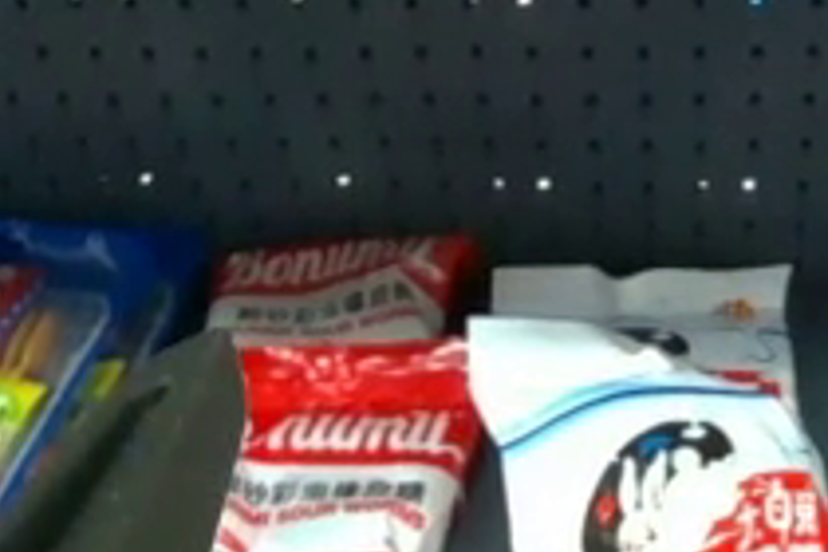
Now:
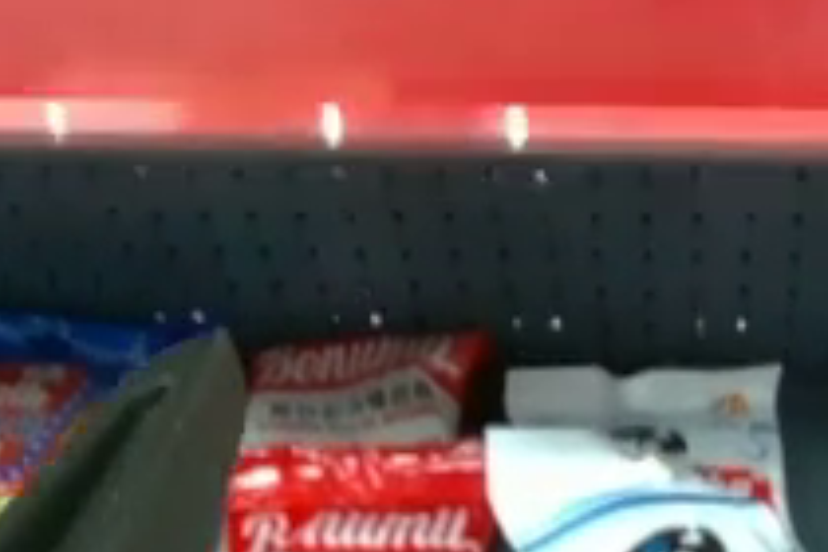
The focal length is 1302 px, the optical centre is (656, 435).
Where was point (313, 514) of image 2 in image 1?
[281, 417]
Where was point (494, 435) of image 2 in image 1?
[478, 326]
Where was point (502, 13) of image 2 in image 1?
out of view
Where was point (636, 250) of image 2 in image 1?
[633, 137]
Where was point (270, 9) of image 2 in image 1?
out of view
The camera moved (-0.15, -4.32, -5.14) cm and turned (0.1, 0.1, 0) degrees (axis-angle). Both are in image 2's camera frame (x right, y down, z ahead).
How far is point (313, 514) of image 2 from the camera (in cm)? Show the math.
Match in image 1: (281, 417)
Lens distortion: small
Corrected for the turn = (281, 417) rotated by (-0.1, -0.1, 0) degrees = (279, 419)
Parallax in y = 419 - 514 = -95 px
Pixels from centre = 419 - 435 = -16 px
Depth = (focal length · move down - pixels from centre · move ahead) / parallax = (1302 · (-4.32) - (-16) · (-5.14)) / (-95) = (-5624.64 - 82.24) / (-95) = -5706.88 / (-95) = 60.1 cm
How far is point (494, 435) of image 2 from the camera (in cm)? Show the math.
Match in image 1: (478, 326)
Lens distortion: small
Corrected for the turn = (478, 326) rotated by (-0.1, -0.1, 0) degrees = (476, 328)
Parallax in y = 328 - 435 = -107 px
Pixels from centre = 328 - 435 = -107 px
Depth = (focal length · move down - pixels from centre · move ahead) / parallax = (1302 · (-4.32) - (-107) · (-5.14)) / (-107) = (-5624.64 - 549.98) / (-107) = -6174.62 / (-107) = 57.7 cm
